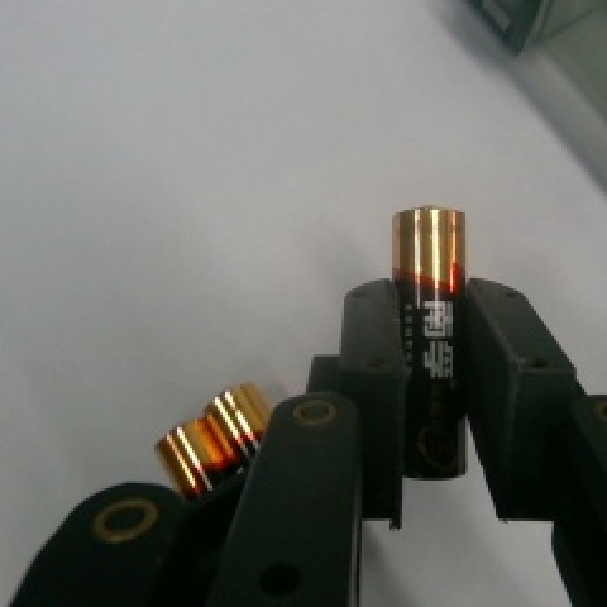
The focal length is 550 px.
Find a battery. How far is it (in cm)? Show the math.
Position in the image: (428, 226)
Edges: (428, 208), (428, 476)
Size in the image = 476 − 208 = 268 px
True size ≈ 4.7 cm
Distance = focal length × true size / size in the image = 550 × 4.7 / 268 = 9.6 cm
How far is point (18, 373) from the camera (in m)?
0.149
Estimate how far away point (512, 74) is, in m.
0.165
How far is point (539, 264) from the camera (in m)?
0.150
